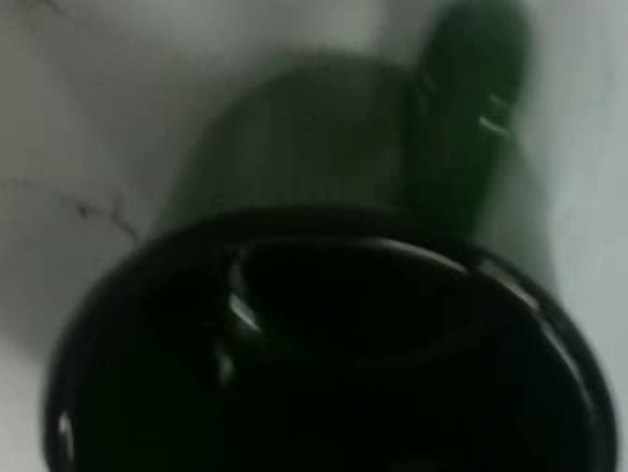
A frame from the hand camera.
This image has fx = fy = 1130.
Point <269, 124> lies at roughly 22 cm from the camera.
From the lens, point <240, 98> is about 23 cm away.
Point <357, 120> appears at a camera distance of 22 cm.
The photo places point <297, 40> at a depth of 23 cm.
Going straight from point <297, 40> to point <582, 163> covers 6 cm.
